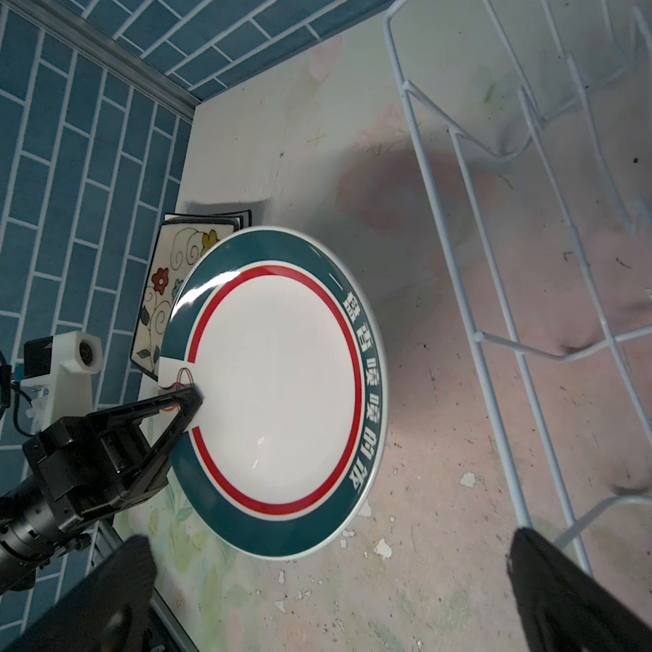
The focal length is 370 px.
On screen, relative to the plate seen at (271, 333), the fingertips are lower.
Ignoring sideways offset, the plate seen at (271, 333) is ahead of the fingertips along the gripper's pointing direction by 16.7 cm.
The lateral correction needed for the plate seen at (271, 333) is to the left.
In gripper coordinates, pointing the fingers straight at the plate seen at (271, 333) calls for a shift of 3.4 cm left and 2.3 cm down.
